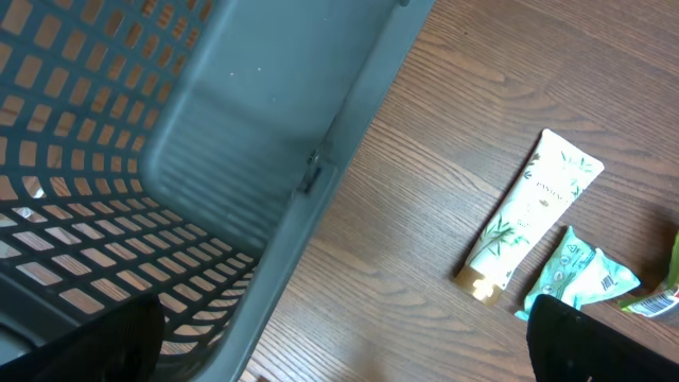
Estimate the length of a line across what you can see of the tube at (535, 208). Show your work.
True span ≈ 21.2 cm
Edge pixels: (478, 300), (574, 147)
Span in the image = √((574 − 478)² + (300 − 147)²) = 181 px
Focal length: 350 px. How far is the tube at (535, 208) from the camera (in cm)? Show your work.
Depth = focal length × true span / span in the image = 350 × 21.2 / 181 = 41.0 cm
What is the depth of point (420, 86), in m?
0.43
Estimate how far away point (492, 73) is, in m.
0.42
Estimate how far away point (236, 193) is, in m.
0.45
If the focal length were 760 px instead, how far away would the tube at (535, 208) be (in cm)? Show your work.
Depth = focal length × true span / span in the image = 760 × 21.2 / 181 = 89.0 cm
